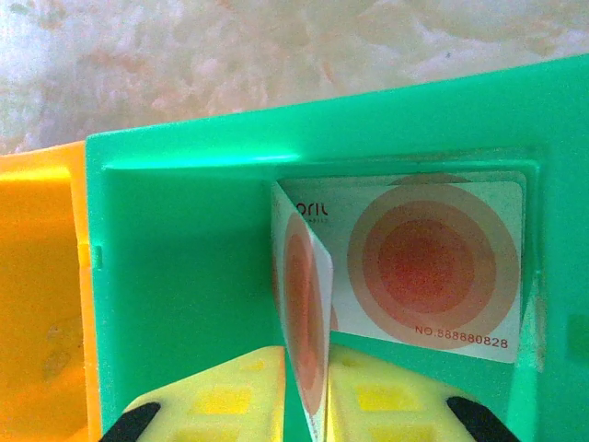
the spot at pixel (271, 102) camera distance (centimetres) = 16.2
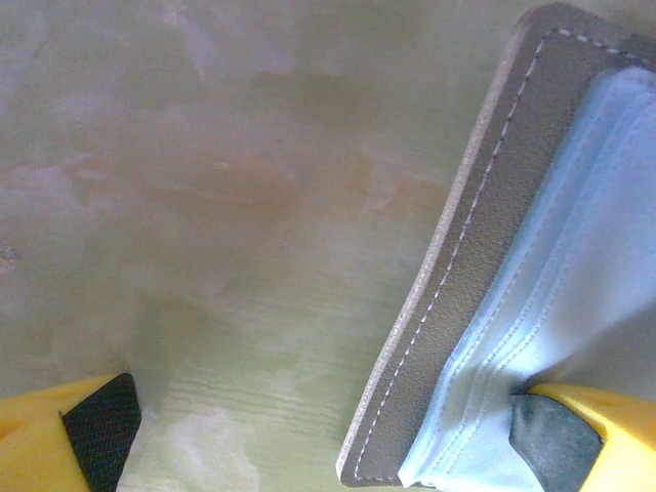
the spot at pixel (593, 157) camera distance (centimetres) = 6.7
